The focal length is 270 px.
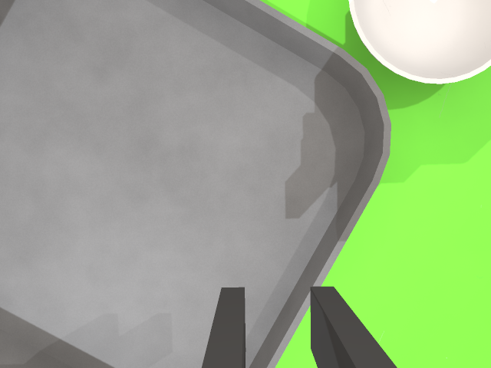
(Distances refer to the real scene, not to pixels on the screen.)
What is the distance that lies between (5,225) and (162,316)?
0.120m

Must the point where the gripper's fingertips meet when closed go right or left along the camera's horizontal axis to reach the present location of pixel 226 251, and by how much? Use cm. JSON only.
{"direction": "left", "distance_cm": 2.5}

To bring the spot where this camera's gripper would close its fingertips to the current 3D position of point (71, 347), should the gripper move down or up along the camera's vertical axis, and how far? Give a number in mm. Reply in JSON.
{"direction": "down", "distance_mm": 59}

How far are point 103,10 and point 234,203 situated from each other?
0.503 feet

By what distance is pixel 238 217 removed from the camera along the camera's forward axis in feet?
0.600

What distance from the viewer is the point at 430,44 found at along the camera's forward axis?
183 millimetres

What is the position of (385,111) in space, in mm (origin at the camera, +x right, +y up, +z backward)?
(82, 43, -160)

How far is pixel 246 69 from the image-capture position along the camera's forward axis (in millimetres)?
181

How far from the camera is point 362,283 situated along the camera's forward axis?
189 millimetres

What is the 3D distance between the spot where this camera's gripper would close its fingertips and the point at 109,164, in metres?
0.143

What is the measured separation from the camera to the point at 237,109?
18.2 centimetres

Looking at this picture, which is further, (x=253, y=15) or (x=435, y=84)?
(x=435, y=84)

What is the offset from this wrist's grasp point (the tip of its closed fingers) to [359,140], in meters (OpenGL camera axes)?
(0.066, 0.080, -0.083)

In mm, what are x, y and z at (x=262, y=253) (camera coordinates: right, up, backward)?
(12, -47, -184)

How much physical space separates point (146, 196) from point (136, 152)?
3.0cm

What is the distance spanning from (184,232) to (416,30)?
0.207m

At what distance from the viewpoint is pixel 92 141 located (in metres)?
0.180

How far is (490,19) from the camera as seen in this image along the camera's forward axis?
0.175 m

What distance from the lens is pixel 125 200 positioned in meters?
0.181

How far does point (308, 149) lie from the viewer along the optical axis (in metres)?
0.183

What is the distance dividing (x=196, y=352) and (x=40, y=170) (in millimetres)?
160

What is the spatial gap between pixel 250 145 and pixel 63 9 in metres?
0.151

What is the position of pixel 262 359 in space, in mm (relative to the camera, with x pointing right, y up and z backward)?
(11, -111, -171)
